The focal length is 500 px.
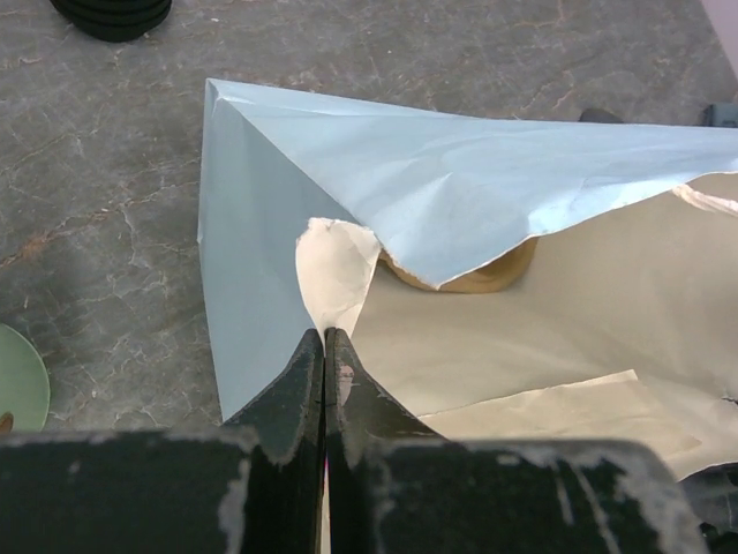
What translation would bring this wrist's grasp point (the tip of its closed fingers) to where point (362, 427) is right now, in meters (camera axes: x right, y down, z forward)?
(0.012, 0.004, -0.070)

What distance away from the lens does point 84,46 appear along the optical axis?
358 mm

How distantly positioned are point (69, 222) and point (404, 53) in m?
0.33

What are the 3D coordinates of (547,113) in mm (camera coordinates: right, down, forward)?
(184, -170, 532)

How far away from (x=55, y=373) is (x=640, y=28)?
2.415 ft

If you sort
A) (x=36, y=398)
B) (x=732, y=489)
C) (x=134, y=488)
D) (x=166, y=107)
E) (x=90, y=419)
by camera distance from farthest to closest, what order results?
(x=732, y=489) > (x=166, y=107) > (x=90, y=419) > (x=36, y=398) > (x=134, y=488)

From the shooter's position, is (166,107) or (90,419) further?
(166,107)

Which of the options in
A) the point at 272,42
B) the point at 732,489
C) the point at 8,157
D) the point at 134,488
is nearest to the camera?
the point at 134,488

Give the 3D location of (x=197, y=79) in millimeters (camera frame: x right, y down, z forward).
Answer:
(-137, -158, 388)

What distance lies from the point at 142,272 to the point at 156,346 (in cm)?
5.2

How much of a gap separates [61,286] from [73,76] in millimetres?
160

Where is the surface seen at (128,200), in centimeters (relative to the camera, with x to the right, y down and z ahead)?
(-17.1, -5.5, 34.1)

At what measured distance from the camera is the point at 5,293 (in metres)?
0.30

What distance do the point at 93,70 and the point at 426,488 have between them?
421mm

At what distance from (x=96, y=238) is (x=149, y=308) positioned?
0.198 ft

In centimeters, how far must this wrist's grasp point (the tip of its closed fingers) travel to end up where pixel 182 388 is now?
21.3

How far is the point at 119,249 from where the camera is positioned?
0.33 meters

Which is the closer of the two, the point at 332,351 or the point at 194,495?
the point at 194,495

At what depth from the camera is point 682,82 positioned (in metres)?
0.64

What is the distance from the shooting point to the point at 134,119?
14.11 inches

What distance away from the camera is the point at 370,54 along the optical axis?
18.22 inches

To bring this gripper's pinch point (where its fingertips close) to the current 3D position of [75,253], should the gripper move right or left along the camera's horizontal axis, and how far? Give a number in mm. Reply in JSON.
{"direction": "left", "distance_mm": 183}

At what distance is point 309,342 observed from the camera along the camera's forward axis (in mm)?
128

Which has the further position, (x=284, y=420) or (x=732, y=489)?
(x=732, y=489)

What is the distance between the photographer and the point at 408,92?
1.535ft

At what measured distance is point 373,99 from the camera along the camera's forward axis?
44.8 centimetres

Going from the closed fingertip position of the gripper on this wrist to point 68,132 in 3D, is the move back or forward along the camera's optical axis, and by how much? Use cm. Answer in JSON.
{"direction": "forward", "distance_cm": 18.9}
